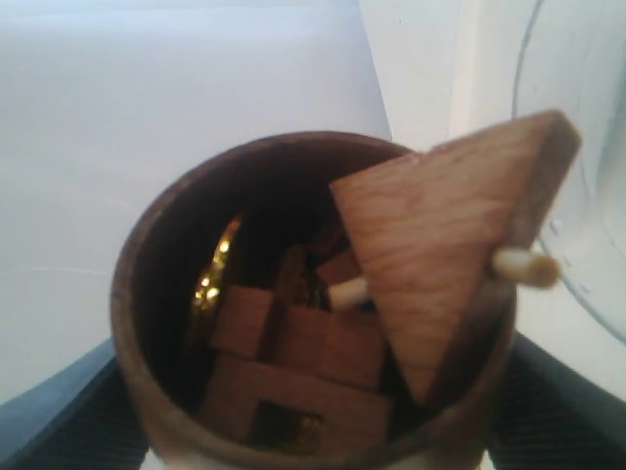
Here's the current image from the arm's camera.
please estimate depth for the wooden cup located at (133,294)
It's about 8.5 centimeters away.
Which lies at the greater depth: the triangular block located at (440,246) or point (444,40)?
Point (444,40).
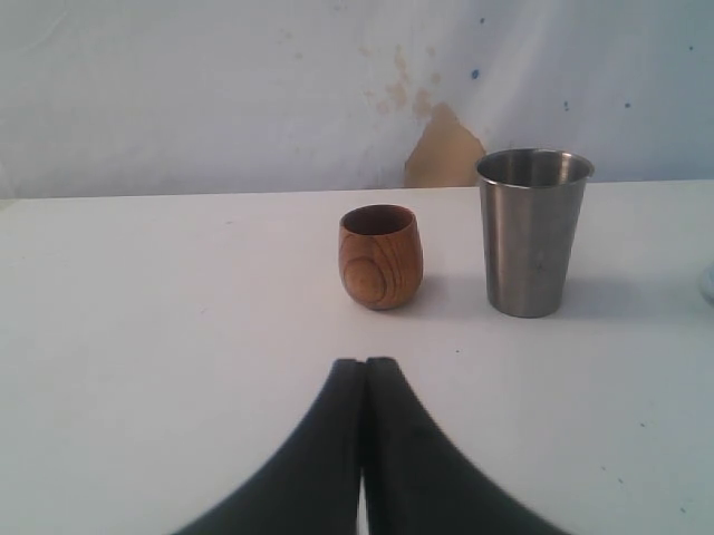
please estimate depth for the wooden cup located at (379,256)
It's about 42.9 centimeters away.
Which lies at the greater depth: the steel tumbler located at (534,234) or point (311,322)?
Point (311,322).
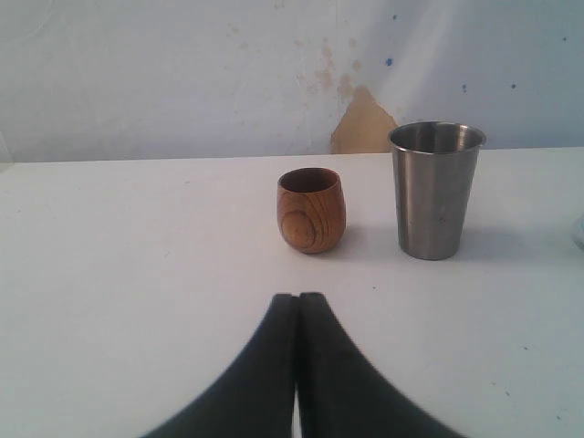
please estimate depth for point (526,296)
It's about 38.7 centimeters away.
Which lies at the greater depth: point (285,395) or the steel tumbler located at (435,192)?
The steel tumbler located at (435,192).
